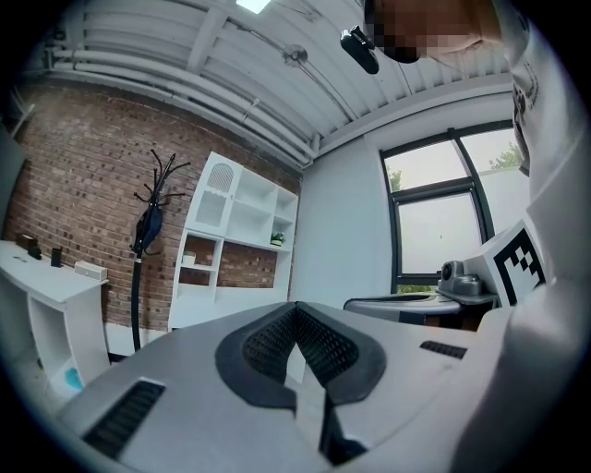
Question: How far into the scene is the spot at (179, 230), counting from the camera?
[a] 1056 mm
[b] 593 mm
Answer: [a] 1056 mm

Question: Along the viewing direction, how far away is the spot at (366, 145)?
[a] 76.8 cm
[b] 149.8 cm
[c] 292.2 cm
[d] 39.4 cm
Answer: [b] 149.8 cm

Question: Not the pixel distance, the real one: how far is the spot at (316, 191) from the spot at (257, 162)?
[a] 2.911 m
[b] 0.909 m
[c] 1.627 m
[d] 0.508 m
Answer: [b] 0.909 m

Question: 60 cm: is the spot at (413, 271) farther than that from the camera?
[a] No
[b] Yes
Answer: [b] Yes

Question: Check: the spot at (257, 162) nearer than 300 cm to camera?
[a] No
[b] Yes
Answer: [b] Yes

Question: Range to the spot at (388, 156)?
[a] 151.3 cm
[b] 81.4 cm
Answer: [a] 151.3 cm

